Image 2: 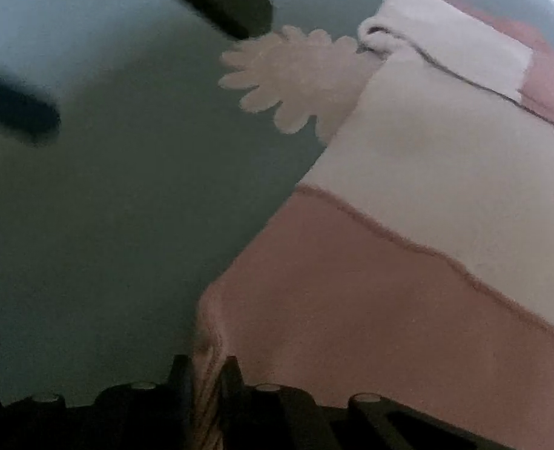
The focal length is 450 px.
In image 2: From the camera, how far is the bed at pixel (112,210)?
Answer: Approx. 0.213 meters.
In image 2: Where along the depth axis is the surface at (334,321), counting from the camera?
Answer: Approx. 0.189 meters.
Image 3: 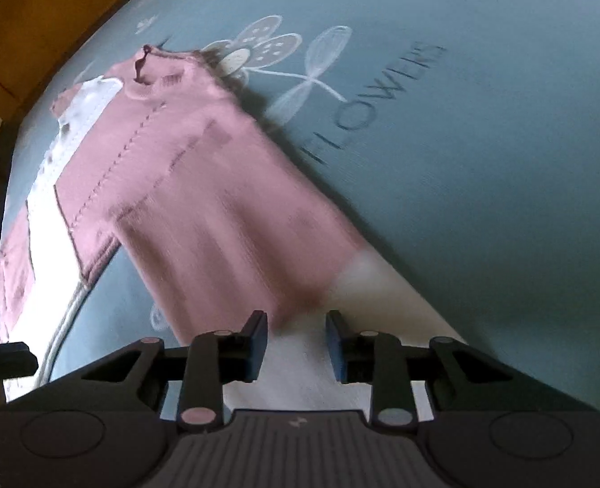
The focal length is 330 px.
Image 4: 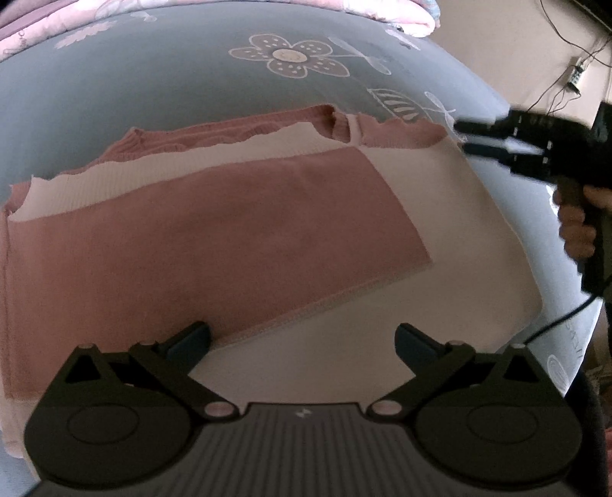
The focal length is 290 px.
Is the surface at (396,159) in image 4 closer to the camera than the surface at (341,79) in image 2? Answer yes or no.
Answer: Yes.
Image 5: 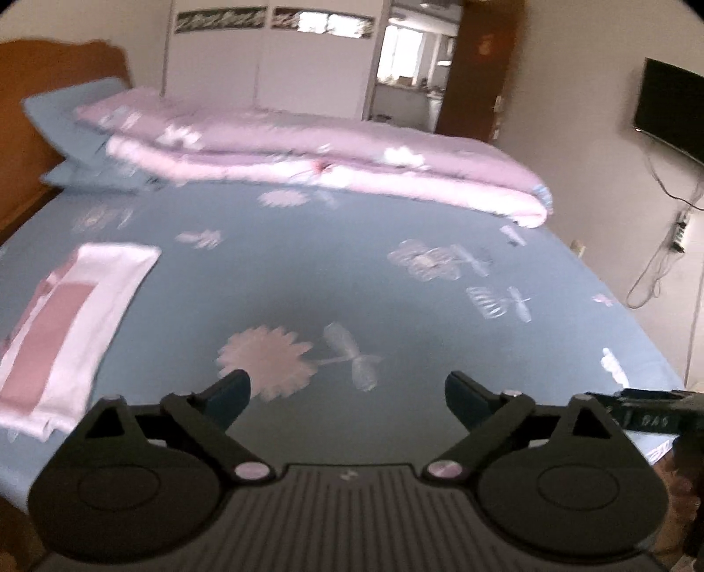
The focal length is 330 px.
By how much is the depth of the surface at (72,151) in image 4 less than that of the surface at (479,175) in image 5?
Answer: 0.861 meters.
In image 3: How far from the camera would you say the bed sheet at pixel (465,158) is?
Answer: Approx. 0.172 meters.
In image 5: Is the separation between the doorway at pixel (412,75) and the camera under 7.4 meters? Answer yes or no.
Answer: Yes.
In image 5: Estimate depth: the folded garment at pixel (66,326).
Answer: Approx. 0.416 meters.
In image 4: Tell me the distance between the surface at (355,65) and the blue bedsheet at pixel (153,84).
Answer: Approx. 0.296 meters.
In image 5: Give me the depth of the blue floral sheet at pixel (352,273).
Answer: Approx. 0.693 meters.
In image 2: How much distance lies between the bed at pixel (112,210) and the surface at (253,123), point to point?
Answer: Approx. 0.098 meters.
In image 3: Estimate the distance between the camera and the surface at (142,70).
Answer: Approx. 0.444 meters.
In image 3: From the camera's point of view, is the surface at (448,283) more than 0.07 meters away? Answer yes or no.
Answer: Yes.
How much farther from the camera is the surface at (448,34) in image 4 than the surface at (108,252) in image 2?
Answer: 0.823 meters.
